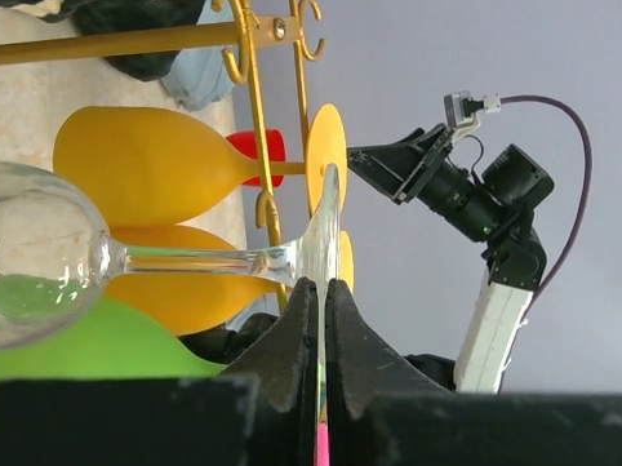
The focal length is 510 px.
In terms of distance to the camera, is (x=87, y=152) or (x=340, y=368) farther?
(x=87, y=152)

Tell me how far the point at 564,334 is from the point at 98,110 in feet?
3.098

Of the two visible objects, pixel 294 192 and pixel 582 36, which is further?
pixel 294 192

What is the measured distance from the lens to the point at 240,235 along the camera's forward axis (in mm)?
1007

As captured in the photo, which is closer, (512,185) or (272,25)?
(272,25)

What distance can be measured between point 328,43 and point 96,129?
28.53 inches

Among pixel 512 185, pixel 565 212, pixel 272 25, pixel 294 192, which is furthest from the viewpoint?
pixel 294 192

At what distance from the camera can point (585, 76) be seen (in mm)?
846

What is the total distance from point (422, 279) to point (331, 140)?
75.9cm

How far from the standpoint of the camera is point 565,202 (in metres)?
0.905

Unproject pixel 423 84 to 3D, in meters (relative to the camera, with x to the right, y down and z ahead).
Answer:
(0.208, -0.274, 0.921)

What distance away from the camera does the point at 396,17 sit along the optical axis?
905mm

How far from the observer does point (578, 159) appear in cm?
88.2

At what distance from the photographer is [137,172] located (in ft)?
0.994

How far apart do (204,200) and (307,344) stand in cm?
22.9

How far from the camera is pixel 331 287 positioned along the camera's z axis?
0.137 m

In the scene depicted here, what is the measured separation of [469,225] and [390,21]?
48.7 cm

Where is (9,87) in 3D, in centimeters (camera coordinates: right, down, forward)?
(-28.7, -13.9, 48.0)

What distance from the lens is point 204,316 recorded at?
335 millimetres

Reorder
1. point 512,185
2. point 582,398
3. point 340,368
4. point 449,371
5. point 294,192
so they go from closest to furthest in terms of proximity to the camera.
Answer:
point 582,398 < point 340,368 < point 512,185 < point 449,371 < point 294,192

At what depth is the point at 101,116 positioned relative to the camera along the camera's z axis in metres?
0.315

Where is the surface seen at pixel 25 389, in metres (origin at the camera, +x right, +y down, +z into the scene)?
(-0.020, 0.011, 0.035)

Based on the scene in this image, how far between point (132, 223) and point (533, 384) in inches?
37.20
